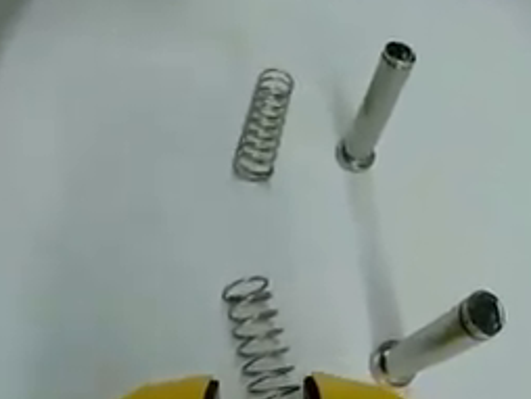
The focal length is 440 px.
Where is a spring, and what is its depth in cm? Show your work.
Location: (258, 341)
Opposite edges: (239, 364), (288, 352)
Span in the image = sqrt((288 - 239)^2 + (364 - 352)^2) = 50 px
Real span ≈ 1.6 cm
Distance from the camera = focal length * real span / span in the image = 440 * 1.6 / 50 = 14.1 cm
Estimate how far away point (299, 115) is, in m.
0.192
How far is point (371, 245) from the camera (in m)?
0.159
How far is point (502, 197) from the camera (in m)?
0.178
